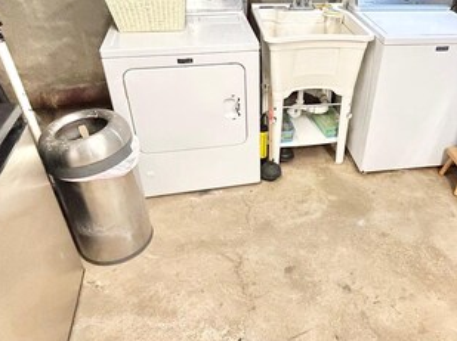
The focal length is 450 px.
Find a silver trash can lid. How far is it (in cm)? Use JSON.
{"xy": [86, 143], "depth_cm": 169.9}
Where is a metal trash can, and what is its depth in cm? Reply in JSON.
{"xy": [98, 183], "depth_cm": 175.7}
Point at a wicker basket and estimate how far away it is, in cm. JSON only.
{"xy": [147, 6], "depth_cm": 201.8}
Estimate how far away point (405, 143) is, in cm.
248.5
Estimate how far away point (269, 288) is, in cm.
192.0
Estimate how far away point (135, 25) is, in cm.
207.1
